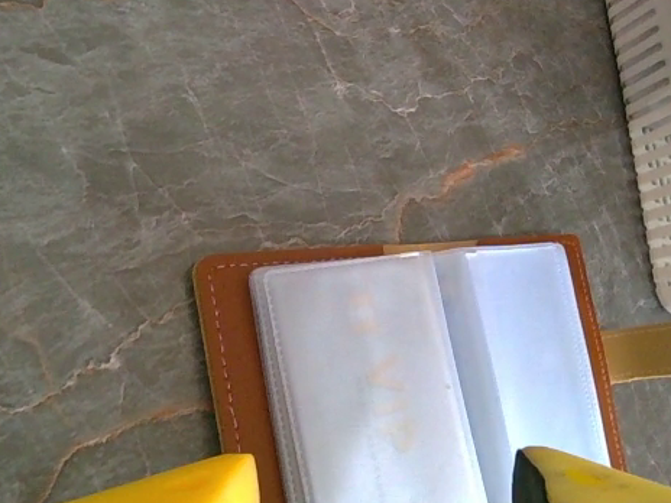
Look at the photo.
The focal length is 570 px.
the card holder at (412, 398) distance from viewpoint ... 15.6 centimeters
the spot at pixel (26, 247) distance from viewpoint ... 12.5 centimeters
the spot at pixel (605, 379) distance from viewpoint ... 21.5 centimeters
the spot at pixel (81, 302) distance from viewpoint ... 12.9 centimeters
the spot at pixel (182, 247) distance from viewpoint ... 14.4 centimeters
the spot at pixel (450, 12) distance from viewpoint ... 22.8 centimeters
